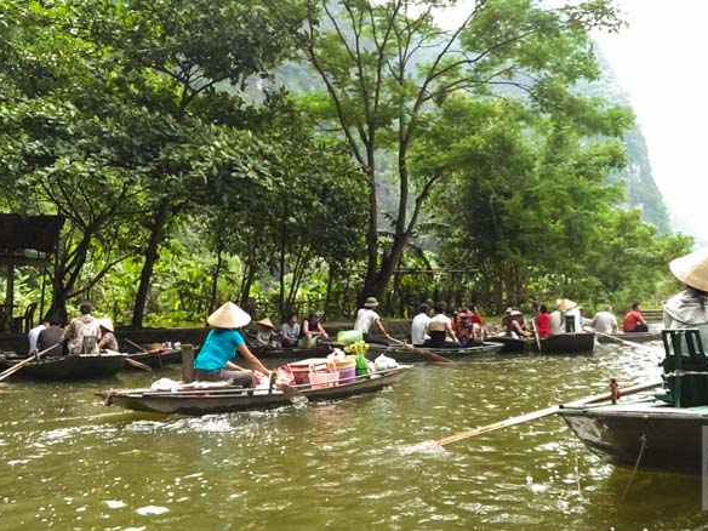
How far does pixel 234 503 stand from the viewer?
5.22 m

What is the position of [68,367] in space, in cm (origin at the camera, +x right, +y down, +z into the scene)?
(-483, 174, 1179)

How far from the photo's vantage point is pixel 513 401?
9665mm

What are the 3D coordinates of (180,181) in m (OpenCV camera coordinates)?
(-3.16, -1.53, 12.55)

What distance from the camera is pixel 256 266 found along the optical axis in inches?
762

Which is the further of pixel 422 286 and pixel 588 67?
pixel 422 286

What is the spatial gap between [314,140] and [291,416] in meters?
12.3

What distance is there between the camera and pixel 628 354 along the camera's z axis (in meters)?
16.7

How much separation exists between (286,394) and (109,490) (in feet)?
11.2

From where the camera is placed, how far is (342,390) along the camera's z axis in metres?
9.77

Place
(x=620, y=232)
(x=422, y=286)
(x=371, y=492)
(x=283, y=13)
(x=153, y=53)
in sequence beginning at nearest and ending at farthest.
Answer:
(x=371, y=492) < (x=153, y=53) < (x=283, y=13) < (x=422, y=286) < (x=620, y=232)

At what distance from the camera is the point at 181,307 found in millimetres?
20698

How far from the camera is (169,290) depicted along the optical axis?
69.0ft

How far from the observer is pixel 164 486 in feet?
18.7

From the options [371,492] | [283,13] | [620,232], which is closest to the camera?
[371,492]

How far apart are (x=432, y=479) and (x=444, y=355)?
9595mm

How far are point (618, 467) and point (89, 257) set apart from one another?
2023 cm

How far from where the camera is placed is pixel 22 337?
1427cm

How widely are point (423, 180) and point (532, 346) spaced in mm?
7413

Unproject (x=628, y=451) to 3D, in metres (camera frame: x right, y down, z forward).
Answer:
(2.07, 1.40, 5.06)

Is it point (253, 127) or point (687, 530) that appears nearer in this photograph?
point (687, 530)

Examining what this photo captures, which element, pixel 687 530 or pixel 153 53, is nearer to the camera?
pixel 687 530

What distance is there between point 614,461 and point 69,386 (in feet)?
30.3
